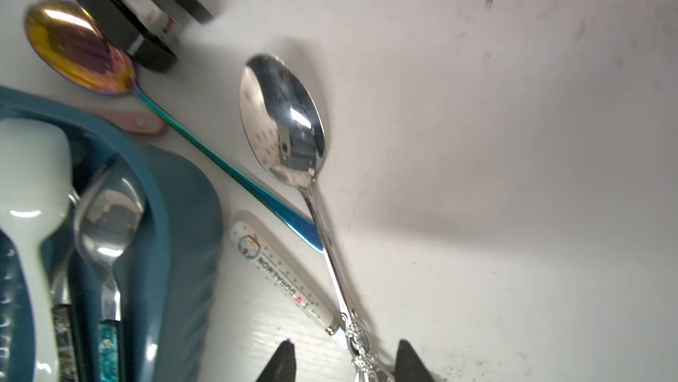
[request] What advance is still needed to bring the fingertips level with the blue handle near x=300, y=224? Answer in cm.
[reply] 7.7 cm
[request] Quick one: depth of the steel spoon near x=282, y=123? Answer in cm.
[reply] 14.4 cm
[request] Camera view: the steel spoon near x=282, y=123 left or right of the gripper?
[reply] left
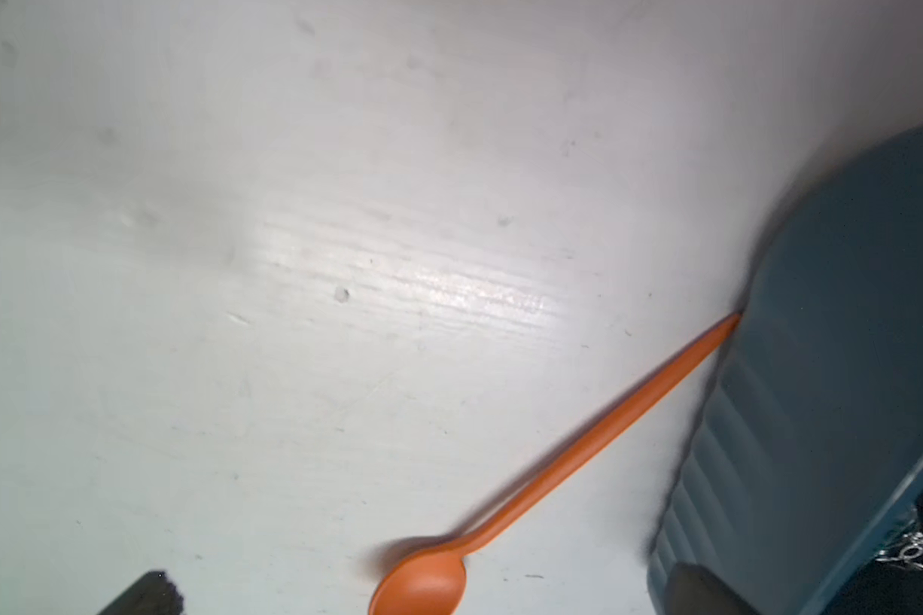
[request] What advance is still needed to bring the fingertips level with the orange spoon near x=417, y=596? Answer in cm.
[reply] 7.7 cm
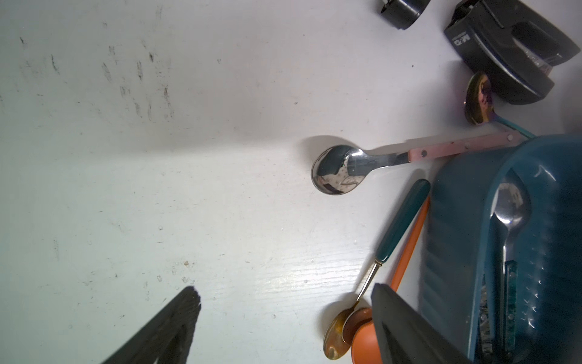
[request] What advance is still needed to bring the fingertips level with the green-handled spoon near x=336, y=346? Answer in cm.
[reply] 4.9 cm
